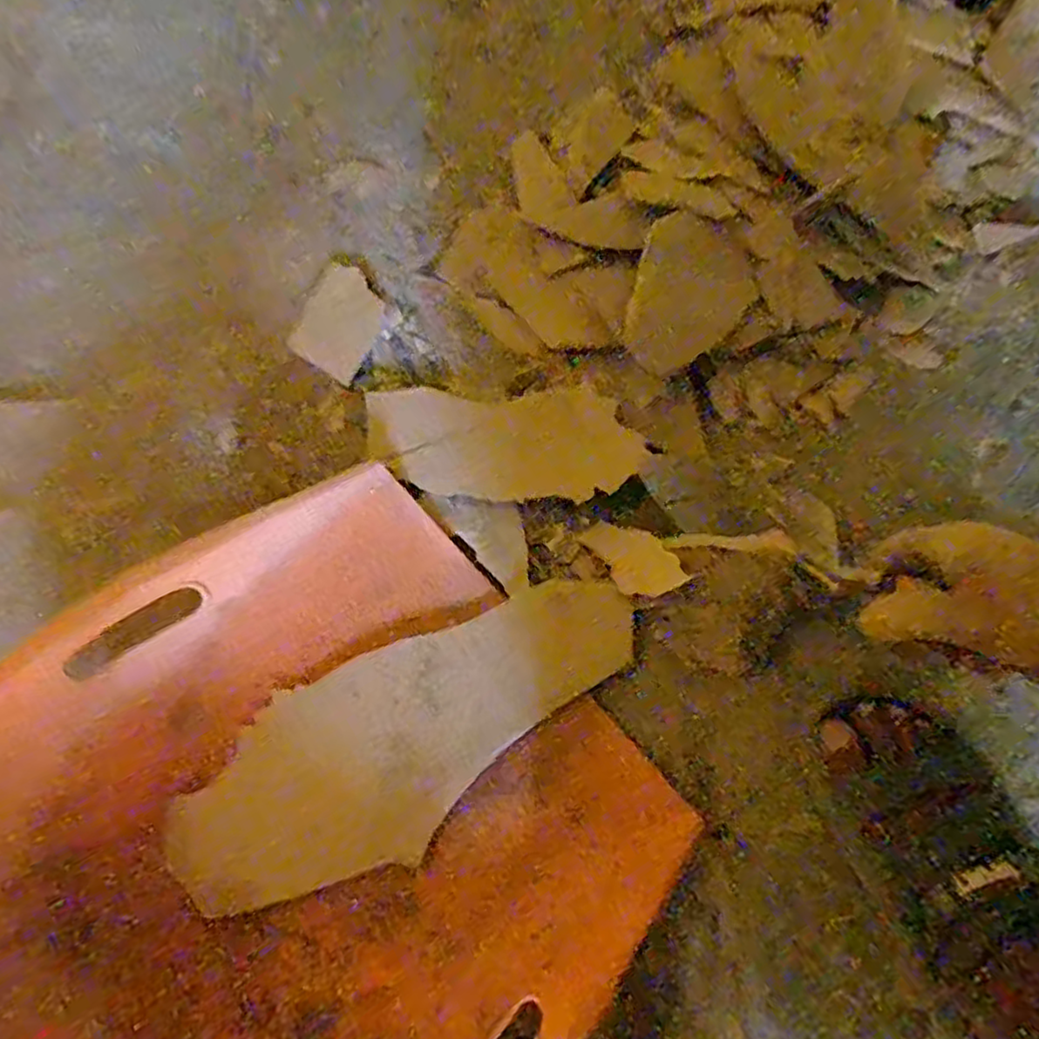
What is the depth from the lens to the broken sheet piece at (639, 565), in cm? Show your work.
Opposite edges: (600, 522), (661, 596)
True span across the view ~ 7.1 cm
Span in pixels = sqrt((661 - 600)**2 + (596 - 522)**2) = 96 px
Focal length ~ 700 px
Depth = focal length * true span / span in pixels = 700 * 7.1 / 96 = 51.8 cm
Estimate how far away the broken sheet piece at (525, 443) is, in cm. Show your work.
Opposite edges: (368, 445), (646, 443)
True span across the view ~ 21.4 cm
Span in pixels = sqrt((646 - 368)**2 + (445 - 443)**2) = 278 px
Depth = focal length * true span / span in pixels = 700 * 21.4 / 278 = 53.9 cm
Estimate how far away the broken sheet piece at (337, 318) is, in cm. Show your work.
Opposite edges: (364, 274), (308, 363)
True span across the view ~ 8.6 cm
Span in pixels = sqrt((364 - 308)**2 + (363 - 274)**2) = 105 px
Depth = focal length * true span / span in pixels = 700 * 8.6 / 105 = 57.3 cm
